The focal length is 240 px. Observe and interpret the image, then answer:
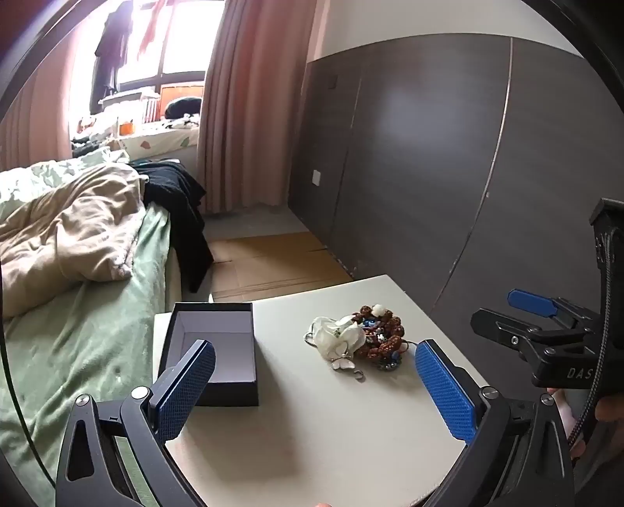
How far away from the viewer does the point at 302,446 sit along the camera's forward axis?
208 millimetres

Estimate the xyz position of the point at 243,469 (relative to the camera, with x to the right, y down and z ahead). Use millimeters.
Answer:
(-71, 201, 174)

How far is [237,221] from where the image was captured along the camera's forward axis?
1.60m

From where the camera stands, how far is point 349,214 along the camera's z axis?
1177 mm

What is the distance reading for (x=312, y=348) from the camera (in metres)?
0.32

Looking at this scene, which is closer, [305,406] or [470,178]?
[305,406]

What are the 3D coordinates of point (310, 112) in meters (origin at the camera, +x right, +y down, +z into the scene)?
(-0.025, -1.052, 1.342)

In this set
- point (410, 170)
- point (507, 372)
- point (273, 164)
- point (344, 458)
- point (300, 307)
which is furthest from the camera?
point (273, 164)

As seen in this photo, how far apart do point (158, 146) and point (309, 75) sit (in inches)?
44.62

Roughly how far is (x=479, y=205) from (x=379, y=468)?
2.266 feet

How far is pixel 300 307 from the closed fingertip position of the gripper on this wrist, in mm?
259

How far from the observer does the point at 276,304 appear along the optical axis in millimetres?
383

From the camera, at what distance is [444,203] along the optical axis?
0.68 meters

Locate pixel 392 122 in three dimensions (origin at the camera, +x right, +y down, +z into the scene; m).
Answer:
(0.317, -0.599, 0.794)

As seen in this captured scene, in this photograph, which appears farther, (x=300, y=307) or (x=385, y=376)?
(x=300, y=307)

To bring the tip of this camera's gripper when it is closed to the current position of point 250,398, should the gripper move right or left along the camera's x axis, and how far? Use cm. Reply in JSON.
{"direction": "left", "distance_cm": 6.7}

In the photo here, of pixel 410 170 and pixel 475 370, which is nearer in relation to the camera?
pixel 475 370

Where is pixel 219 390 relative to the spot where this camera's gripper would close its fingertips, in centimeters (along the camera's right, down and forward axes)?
(-9.4, 8.4, 7.5)

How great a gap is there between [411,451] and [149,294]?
0.48m

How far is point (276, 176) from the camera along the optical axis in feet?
5.31

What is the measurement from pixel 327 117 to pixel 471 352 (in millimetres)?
1356

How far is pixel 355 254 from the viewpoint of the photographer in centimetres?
118.4

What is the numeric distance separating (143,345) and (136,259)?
0.780ft

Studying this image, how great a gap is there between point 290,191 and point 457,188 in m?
1.39

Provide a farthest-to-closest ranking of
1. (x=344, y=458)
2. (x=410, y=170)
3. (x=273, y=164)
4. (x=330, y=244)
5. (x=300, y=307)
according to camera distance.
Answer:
(x=273, y=164) > (x=330, y=244) > (x=410, y=170) > (x=300, y=307) > (x=344, y=458)

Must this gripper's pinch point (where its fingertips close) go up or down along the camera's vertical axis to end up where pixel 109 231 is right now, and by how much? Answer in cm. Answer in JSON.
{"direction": "up", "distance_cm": 13.4}

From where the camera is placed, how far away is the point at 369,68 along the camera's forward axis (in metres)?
0.80
